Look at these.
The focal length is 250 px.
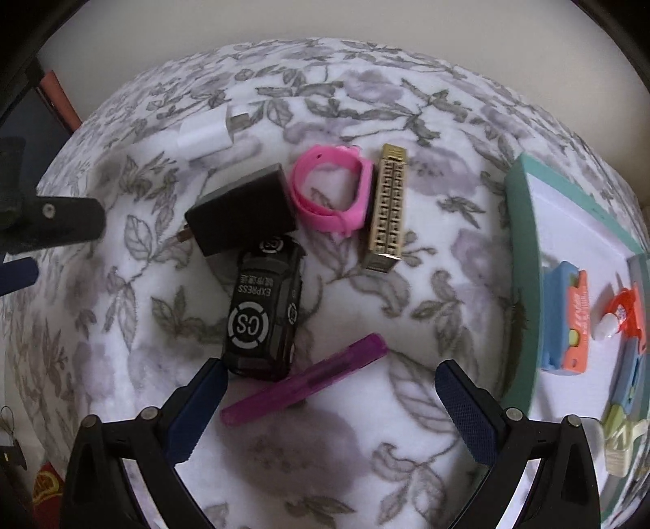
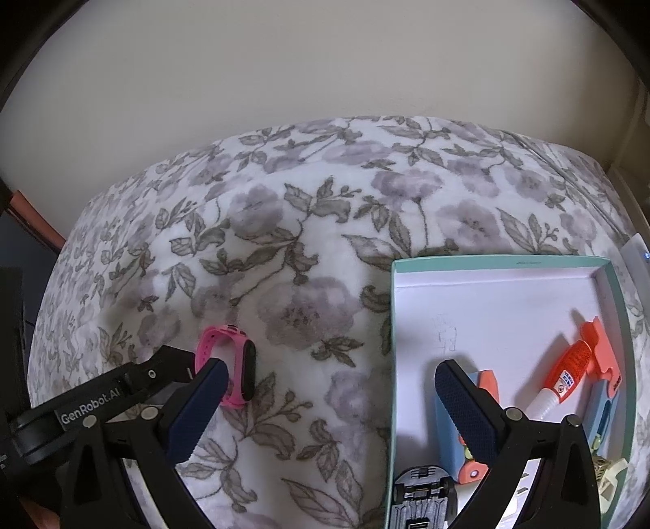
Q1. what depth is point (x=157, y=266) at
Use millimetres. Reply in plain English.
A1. 244 millimeters or so.

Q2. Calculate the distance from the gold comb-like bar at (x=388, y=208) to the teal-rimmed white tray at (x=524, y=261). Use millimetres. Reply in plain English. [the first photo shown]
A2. Roughly 88 millimeters in a straight line.

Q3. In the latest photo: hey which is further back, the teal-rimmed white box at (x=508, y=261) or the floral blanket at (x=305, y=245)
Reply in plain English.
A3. The floral blanket is further.

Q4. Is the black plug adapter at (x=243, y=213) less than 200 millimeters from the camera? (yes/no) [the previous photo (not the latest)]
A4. yes

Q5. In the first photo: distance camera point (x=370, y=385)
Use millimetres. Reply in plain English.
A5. Estimated at 113 millimeters.

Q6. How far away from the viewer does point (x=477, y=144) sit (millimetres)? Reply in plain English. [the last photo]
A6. I'd say 239 millimeters.

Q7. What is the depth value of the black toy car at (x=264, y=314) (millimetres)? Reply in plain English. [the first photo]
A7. Estimated at 100 millimeters.

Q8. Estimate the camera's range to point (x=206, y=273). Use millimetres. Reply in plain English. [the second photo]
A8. 222 millimeters or so.

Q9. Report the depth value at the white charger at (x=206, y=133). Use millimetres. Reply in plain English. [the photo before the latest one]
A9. That's 146 millimeters.

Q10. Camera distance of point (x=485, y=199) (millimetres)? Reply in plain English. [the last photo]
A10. Its depth is about 201 millimeters.

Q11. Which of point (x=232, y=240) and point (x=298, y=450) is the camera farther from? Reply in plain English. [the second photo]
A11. My answer is point (x=232, y=240).

